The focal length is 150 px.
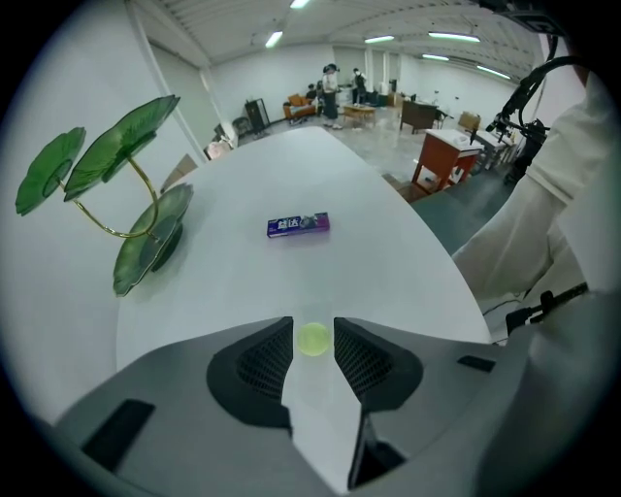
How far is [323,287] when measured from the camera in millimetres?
141

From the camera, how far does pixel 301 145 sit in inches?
12.72

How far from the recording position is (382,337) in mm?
68

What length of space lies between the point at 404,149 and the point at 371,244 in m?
3.199

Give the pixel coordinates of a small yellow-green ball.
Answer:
[312,339]

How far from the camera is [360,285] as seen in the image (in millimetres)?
136

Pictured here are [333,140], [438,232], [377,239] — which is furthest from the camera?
[438,232]

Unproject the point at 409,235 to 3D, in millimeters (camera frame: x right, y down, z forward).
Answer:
(116, -13, 155)

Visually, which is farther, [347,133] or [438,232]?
[347,133]

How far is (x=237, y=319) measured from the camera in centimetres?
13.4

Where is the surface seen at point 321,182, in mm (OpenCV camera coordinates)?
(15, -104, 227)

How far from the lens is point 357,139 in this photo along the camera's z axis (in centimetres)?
254.2

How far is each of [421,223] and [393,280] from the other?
90 millimetres

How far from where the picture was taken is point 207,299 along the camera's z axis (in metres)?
0.150

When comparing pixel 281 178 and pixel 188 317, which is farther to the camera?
pixel 281 178

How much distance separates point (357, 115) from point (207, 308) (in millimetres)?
4393

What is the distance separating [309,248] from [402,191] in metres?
1.634

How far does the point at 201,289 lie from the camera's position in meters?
0.157
